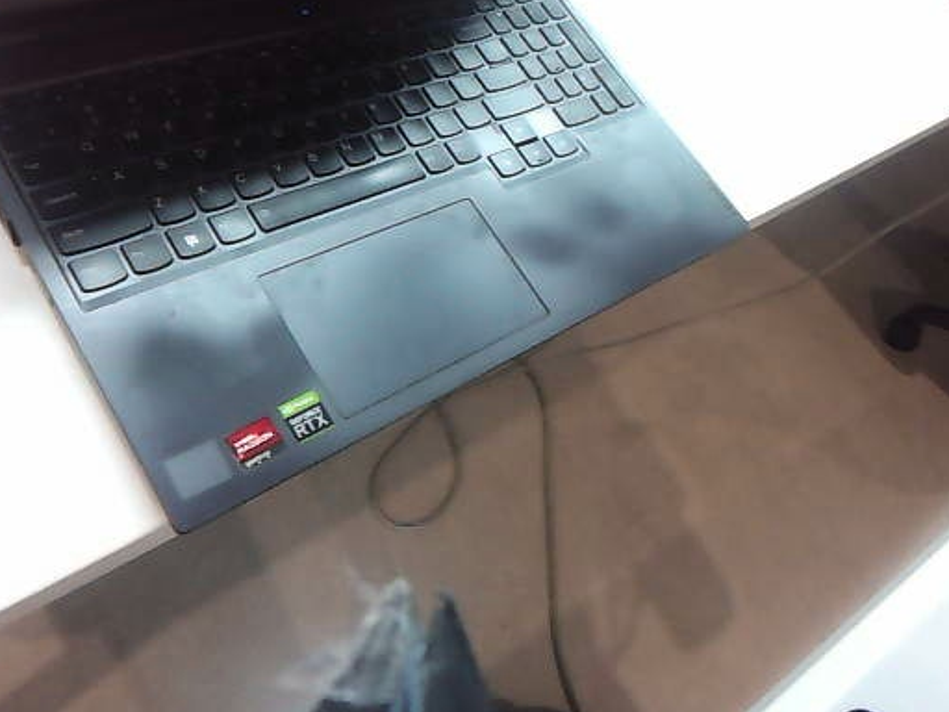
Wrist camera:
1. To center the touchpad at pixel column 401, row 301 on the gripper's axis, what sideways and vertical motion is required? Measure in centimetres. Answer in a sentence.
Shift 3.9 cm left and 11.7 cm down.
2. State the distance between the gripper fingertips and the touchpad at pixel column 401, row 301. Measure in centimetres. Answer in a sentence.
Distance is 30.1 cm.
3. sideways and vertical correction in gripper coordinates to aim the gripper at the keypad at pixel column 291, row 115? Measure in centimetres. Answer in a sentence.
Move 9.9 cm left and 5.1 cm down.
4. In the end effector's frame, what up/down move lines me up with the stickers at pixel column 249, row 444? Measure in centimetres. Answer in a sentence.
Go 13.8 cm down.
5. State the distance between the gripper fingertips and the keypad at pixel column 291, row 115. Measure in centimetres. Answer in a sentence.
Distance is 36.4 cm.
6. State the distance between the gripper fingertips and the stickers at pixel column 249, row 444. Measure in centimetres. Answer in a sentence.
Distance is 25.8 cm.
